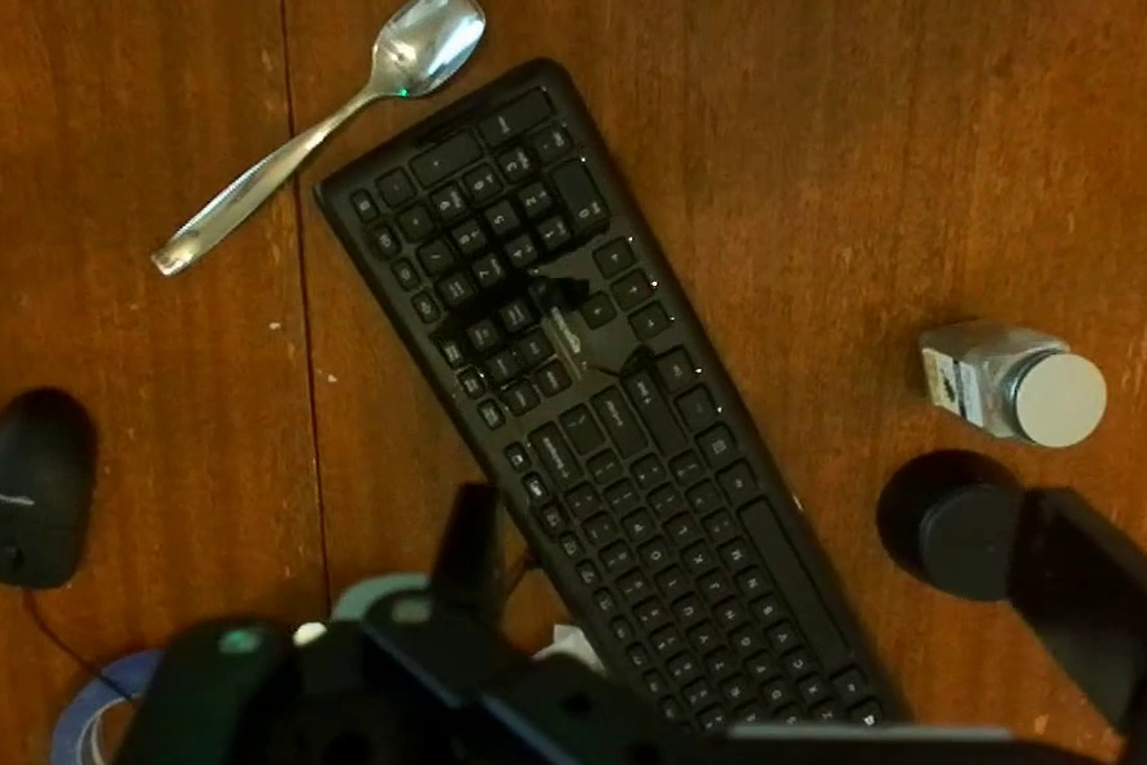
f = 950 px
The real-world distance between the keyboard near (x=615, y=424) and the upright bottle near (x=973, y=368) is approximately 17.5 centimetres.
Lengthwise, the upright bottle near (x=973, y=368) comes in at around 9.3 centimetres.
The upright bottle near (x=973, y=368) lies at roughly 44.8 centimetres from the camera.
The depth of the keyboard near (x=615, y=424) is 49.6 centimetres.
